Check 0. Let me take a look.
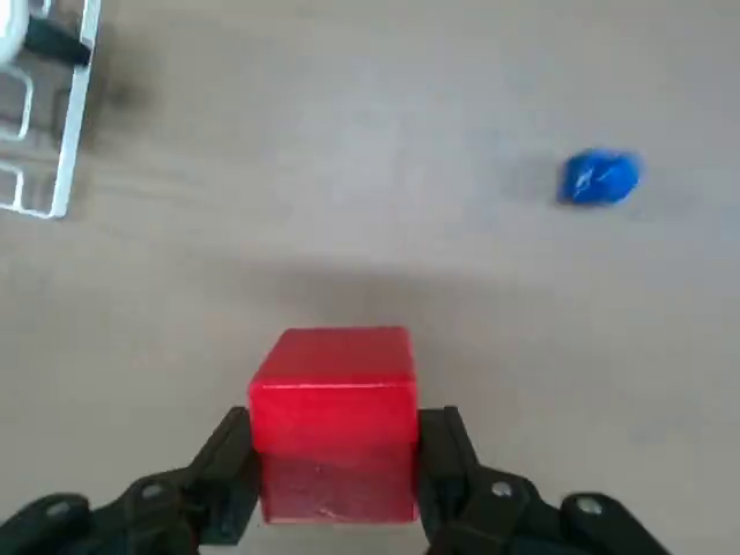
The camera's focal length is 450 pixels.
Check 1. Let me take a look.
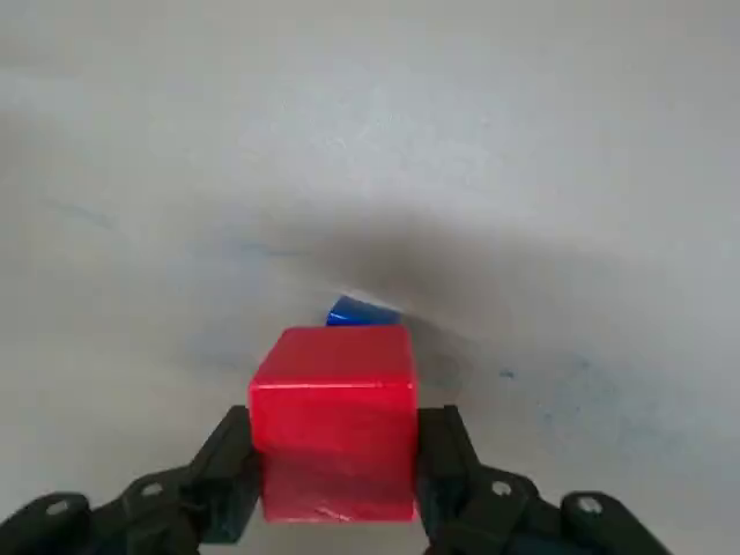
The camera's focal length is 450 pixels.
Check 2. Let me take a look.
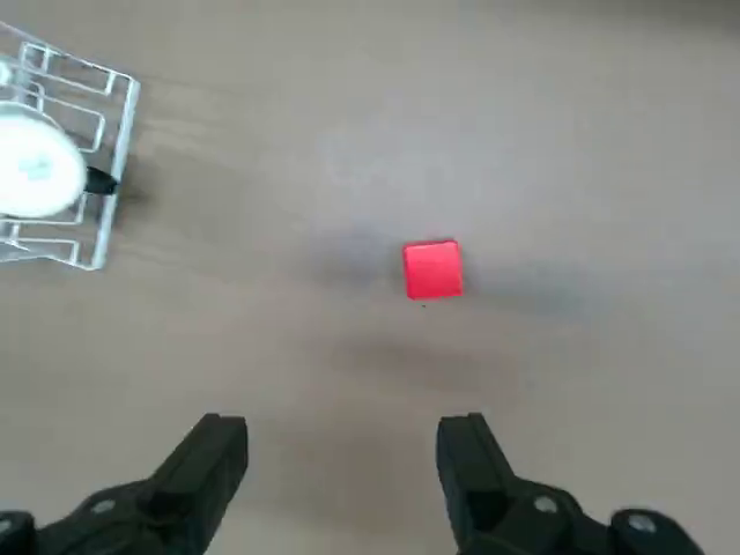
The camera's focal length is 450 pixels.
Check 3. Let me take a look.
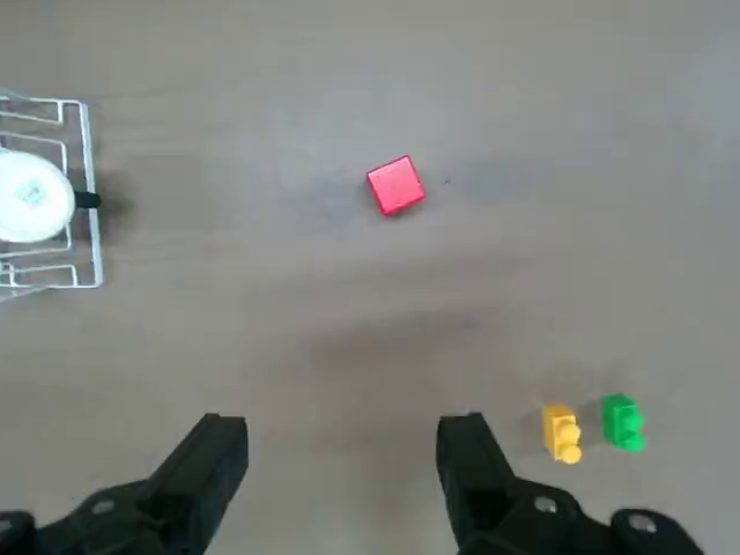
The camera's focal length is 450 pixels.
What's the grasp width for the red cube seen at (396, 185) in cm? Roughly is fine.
5 cm
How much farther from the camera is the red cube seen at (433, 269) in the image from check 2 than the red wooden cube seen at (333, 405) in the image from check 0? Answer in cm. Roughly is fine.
27 cm
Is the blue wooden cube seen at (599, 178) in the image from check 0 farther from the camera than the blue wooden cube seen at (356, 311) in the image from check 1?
yes
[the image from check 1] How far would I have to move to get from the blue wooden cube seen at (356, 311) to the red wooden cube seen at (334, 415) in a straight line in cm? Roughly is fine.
10 cm
